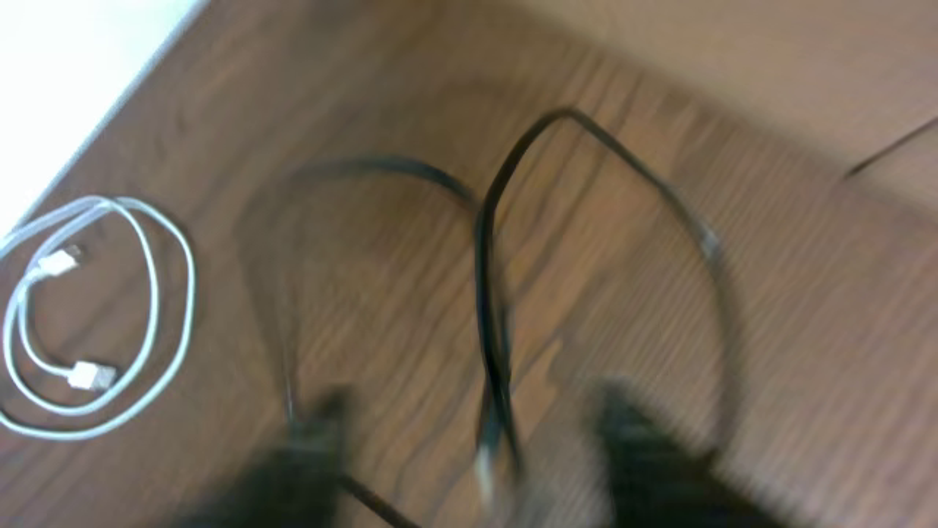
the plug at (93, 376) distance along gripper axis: 16.1 cm
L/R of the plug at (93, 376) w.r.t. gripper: left
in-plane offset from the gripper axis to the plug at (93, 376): left by 23.0 cm / down by 11.3 cm
